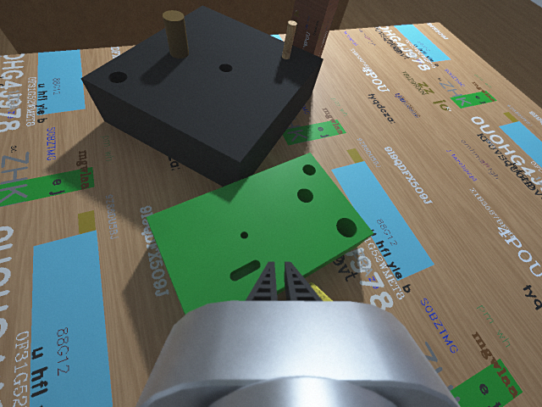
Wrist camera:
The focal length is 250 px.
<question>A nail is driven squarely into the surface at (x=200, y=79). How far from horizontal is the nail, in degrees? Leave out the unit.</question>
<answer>90</answer>
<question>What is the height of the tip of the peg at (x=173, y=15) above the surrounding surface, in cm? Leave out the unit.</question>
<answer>4.0</answer>
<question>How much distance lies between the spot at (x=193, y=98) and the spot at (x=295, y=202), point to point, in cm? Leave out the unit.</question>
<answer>15.5</answer>
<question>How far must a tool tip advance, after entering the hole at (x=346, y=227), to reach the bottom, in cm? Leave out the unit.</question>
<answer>2.6</answer>
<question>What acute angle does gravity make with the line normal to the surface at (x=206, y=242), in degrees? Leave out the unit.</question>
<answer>0</answer>
